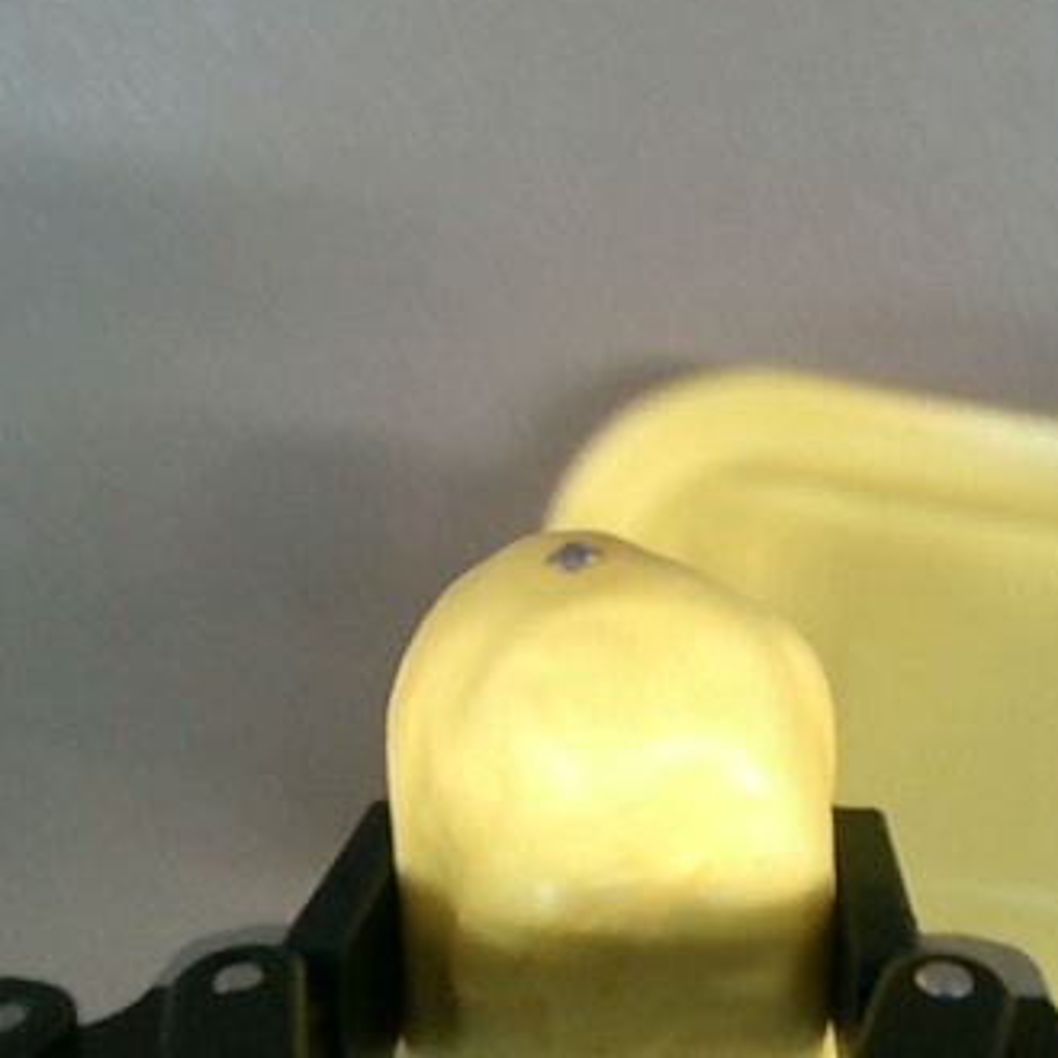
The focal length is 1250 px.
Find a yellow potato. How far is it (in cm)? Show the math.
Pixel: (606, 795)
Opposite edges: (397, 871), (831, 871)
Size in pixels = 831 - 397 = 434 px
Real size ≈ 4.8 cm
Distance from the camera = focal length · real size / size in pixels = 1250 · 4.8 / 434 = 13.8 cm
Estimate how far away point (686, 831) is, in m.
0.131
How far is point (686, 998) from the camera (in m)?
0.133
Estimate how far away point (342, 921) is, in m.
0.130
